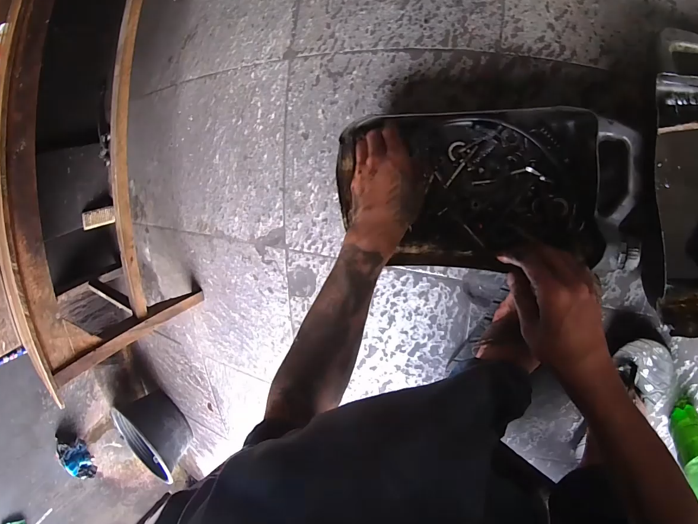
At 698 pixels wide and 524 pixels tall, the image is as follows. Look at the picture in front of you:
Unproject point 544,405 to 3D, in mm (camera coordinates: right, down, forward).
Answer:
(286, 218, 463)

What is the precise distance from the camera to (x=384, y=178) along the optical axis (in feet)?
1.156

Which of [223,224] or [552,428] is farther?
[223,224]

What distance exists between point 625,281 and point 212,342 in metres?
0.785

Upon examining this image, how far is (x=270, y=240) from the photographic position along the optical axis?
23.51 inches

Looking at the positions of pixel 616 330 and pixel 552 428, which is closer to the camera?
pixel 616 330

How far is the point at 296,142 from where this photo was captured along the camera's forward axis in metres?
0.519

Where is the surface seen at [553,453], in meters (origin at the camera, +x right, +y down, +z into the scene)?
(0.325, 0.322, 0.475)

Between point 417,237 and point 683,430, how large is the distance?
0.466 metres

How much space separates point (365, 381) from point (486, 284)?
271 mm

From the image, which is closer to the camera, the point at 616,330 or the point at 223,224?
the point at 616,330

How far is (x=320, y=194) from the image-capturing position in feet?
1.729

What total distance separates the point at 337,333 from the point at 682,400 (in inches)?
20.29

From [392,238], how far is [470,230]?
11.7cm

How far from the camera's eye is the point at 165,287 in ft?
2.617

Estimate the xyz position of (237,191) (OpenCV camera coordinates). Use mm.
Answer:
(-193, -118, 597)

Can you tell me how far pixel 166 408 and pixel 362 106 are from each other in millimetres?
1080

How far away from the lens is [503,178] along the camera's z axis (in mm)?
392

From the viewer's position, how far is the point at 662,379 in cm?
34.4

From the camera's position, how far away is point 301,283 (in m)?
0.593

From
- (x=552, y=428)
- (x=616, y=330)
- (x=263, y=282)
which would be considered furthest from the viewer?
(x=263, y=282)

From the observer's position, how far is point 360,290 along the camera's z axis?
0.348 metres

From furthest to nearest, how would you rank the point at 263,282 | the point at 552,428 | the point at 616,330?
the point at 263,282 → the point at 552,428 → the point at 616,330
